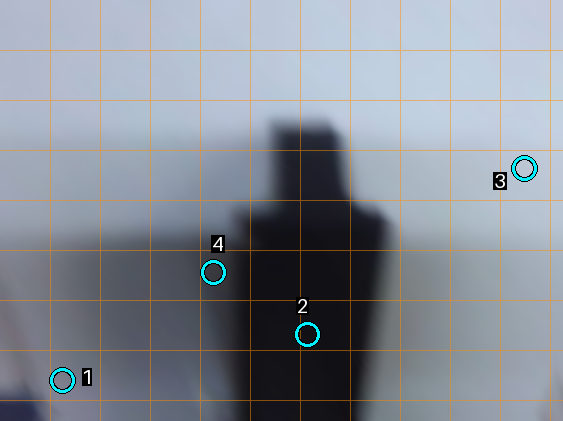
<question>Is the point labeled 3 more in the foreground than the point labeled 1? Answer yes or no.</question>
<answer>yes</answer>
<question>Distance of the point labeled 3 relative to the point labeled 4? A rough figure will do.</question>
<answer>Close to 4 cm.</answer>
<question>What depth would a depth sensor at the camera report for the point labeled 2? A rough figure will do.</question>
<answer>Roughly 8 cm.</answer>
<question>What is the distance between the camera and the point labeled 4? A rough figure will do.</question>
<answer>Estimated at 10 cm.</answer>
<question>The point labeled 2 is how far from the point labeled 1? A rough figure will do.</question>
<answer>Estimated: 4 cm.</answer>
